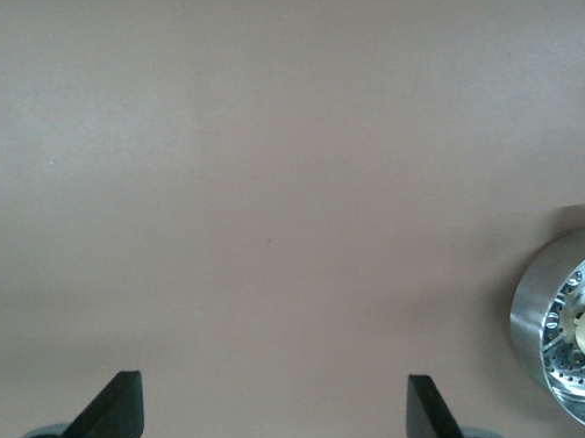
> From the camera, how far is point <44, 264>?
56.6 cm
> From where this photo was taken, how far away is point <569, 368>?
56.0 cm
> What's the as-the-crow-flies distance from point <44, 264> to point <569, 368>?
67.7 cm
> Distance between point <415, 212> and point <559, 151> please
18.9 cm
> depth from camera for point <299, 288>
56.1 cm
